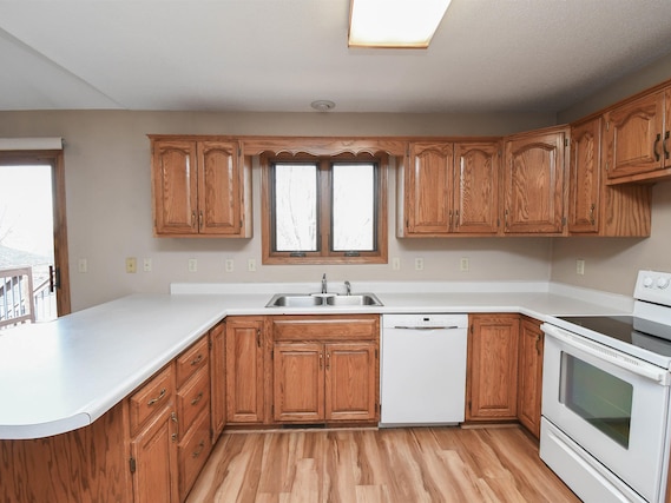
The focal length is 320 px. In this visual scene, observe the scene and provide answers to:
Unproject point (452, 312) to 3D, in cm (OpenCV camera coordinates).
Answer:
(82, 43, 225)

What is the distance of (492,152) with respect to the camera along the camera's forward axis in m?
2.46

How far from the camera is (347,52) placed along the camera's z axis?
1816 millimetres

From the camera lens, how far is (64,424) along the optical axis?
0.88 m

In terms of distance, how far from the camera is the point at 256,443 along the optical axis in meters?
2.17

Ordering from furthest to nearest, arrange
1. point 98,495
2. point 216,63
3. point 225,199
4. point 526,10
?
point 225,199
point 216,63
point 526,10
point 98,495

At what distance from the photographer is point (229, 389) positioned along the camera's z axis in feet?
7.29

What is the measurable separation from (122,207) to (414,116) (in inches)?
101

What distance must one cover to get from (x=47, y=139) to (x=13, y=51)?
72 centimetres

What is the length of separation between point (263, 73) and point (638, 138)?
7.18ft

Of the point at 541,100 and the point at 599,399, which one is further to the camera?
the point at 541,100

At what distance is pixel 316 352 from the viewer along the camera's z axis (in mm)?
2244

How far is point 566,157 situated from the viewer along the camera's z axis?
7.30ft

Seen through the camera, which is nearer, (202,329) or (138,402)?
(138,402)

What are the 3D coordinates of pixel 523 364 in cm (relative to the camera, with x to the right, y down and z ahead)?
(130, 78, 222)

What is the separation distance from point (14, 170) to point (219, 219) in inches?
74.1

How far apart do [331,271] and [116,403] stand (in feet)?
6.19

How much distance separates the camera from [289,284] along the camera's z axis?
2773 mm

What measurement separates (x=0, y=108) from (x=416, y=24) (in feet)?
10.8

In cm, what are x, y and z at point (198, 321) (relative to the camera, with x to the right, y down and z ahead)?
(-79, 40, 188)

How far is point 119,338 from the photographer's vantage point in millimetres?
1549

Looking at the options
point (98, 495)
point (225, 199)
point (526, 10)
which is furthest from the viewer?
point (225, 199)

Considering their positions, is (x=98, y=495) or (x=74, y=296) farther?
(x=74, y=296)
